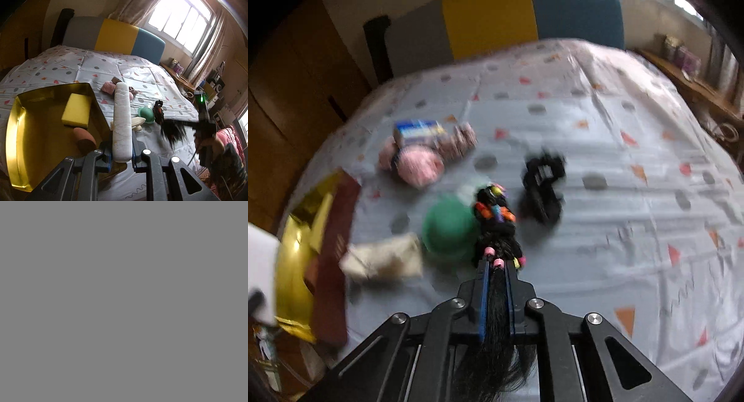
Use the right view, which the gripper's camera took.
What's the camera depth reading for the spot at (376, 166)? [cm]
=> approximately 30 centimetres
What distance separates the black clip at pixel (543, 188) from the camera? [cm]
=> approximately 19 centimetres
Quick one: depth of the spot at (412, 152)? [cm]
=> approximately 23 centimetres
